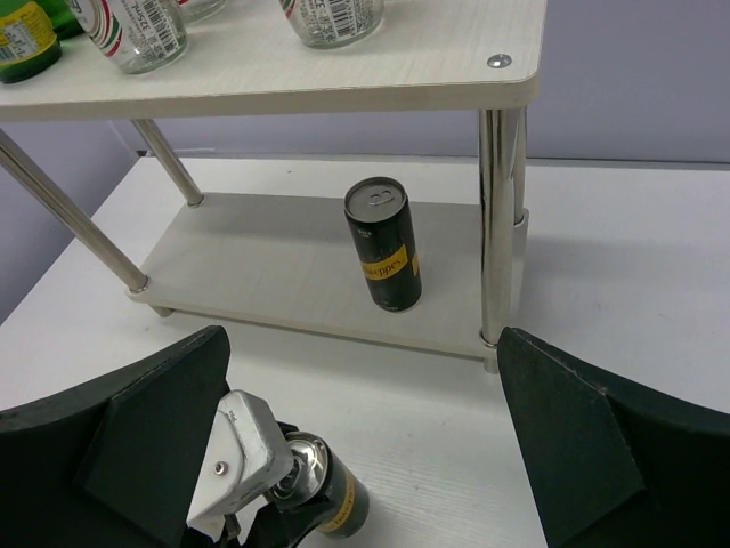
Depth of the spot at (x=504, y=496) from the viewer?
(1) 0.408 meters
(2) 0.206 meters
(1)
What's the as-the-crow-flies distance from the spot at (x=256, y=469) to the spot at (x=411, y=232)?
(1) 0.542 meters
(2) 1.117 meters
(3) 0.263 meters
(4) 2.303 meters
(3)
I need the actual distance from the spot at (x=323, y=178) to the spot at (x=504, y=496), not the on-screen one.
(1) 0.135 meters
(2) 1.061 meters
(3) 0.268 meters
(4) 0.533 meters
(4)
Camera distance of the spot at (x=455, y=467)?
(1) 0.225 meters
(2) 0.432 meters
(2)
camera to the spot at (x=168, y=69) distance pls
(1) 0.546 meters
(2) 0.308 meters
(2)
